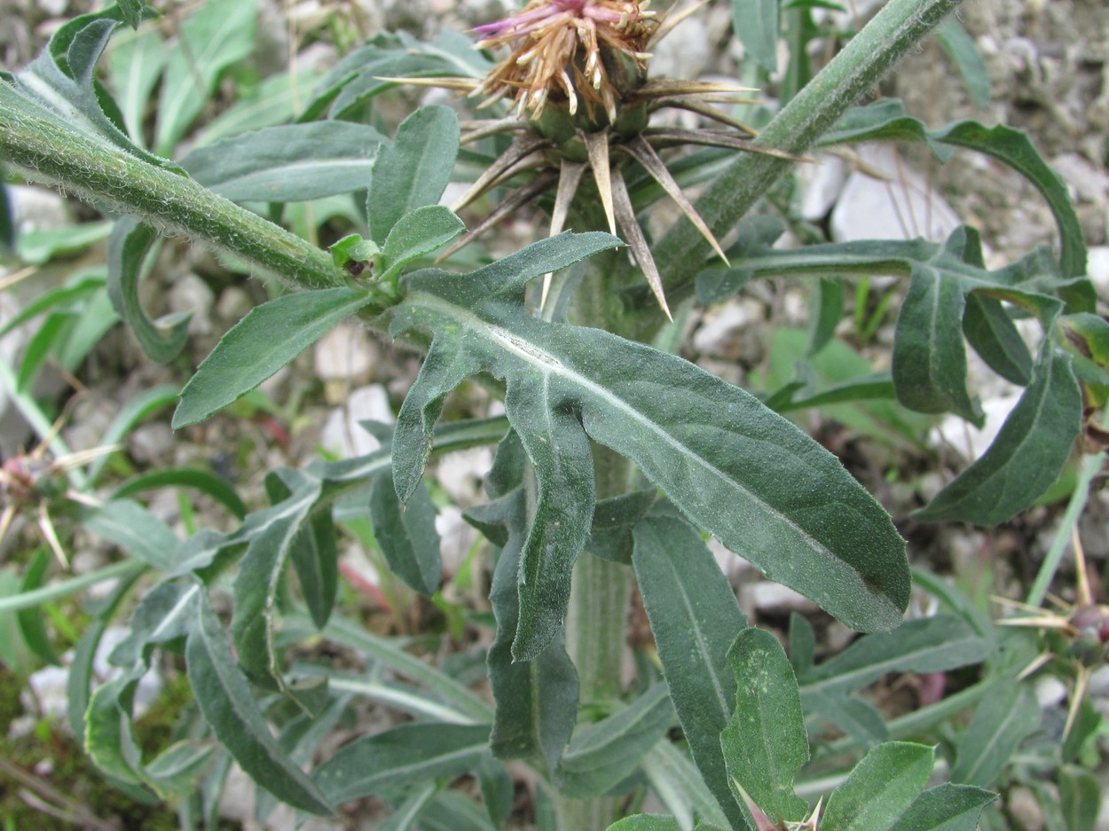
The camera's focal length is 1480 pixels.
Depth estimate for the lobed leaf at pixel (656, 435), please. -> 17.7 centimeters
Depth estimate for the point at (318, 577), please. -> 24.9 centimeters
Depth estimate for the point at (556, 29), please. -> 19.3 centimeters
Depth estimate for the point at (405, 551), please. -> 23.0 centimeters
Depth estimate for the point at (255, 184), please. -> 22.7 centimeters
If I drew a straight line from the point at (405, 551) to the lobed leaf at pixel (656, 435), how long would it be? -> 6.7 centimeters
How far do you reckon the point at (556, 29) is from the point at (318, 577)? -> 10.3 centimeters
